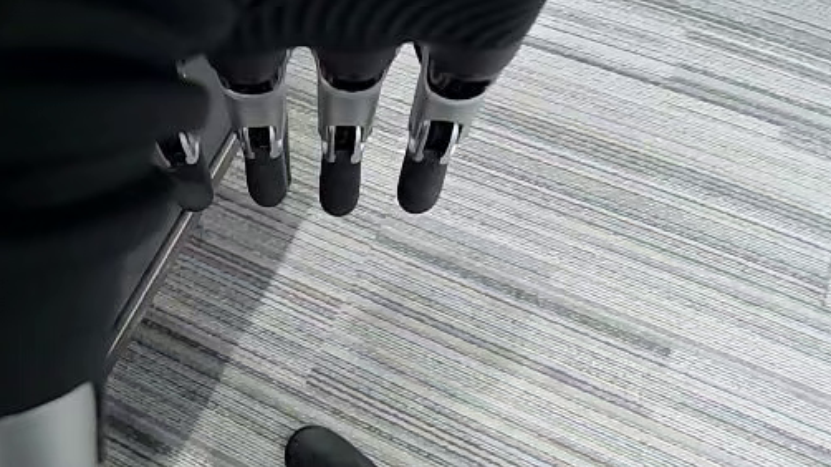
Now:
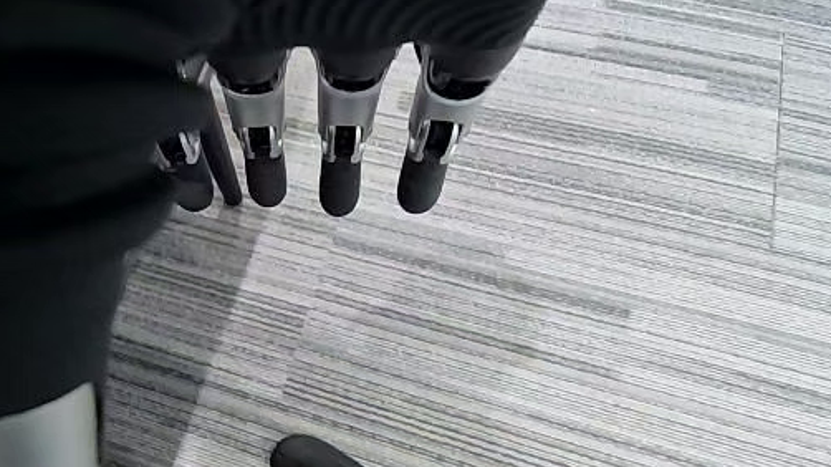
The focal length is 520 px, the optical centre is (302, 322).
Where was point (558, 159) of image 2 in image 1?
[618, 186]
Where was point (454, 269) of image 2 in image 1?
[496, 282]
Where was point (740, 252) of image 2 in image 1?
[791, 306]
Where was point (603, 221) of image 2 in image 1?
[655, 254]
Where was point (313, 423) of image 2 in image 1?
[333, 416]
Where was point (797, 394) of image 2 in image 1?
[827, 458]
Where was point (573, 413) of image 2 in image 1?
[597, 444]
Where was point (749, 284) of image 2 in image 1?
[795, 339]
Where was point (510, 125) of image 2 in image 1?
[573, 144]
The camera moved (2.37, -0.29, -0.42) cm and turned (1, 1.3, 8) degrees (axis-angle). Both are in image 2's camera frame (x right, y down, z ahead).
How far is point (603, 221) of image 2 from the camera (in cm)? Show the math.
In image 1: (655, 254)
Lens distortion: small
Without the rotation = (655, 254) rotated by (-1, -1.3, -8) degrees = (625, 217)
Shift in x = 625 − 603 = 22 px
Pixels from centre = 625 − 302 = 323 px
Depth = (focal length × move right − pixels from centre × move ahead) / shift = (520 × 2.37 − 323 × (-0.42)) / 22 = (1232.4 − (-135.66)) / 22 = 1368.06 / 22 = 62.2 cm
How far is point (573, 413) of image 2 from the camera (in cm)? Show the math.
In image 1: (597, 444)
Lens distortion: small
Without the rotation = (597, 444) rotated by (-1, -1.3, -8) degrees = (597, 411)
Shift in x = 597 − 573 = 24 px
Pixels from centre = 597 − 302 = 295 px
Depth = (focal length × move right − pixels from centre × move ahead) / shift = (520 × 2.37 − 295 × (-0.42)) / 24 = (1232.4 − (-123.9)) / 24 = 1356.3 / 24 = 56.5 cm
